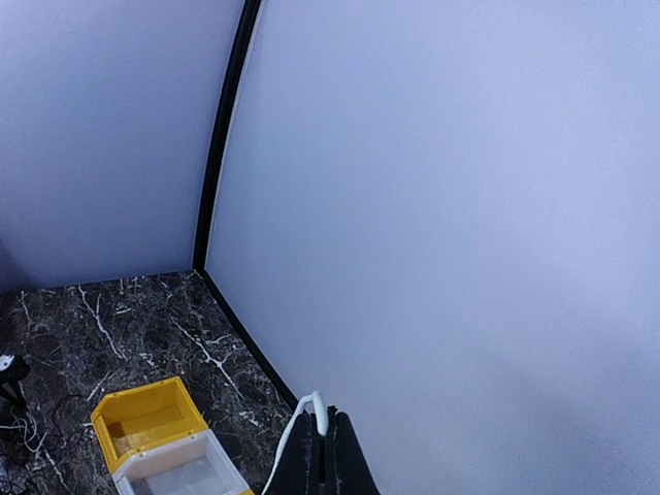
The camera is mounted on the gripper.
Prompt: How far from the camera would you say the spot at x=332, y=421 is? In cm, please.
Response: around 9.0 centimetres

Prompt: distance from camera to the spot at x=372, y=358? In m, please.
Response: around 0.545 metres

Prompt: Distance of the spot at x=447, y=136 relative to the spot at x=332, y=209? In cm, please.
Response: around 23.7 centimetres

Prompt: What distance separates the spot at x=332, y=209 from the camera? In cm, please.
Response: around 58.8 centimetres

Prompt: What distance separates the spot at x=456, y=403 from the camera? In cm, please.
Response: around 43.1 centimetres

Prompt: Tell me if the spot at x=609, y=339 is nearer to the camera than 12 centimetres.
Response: no

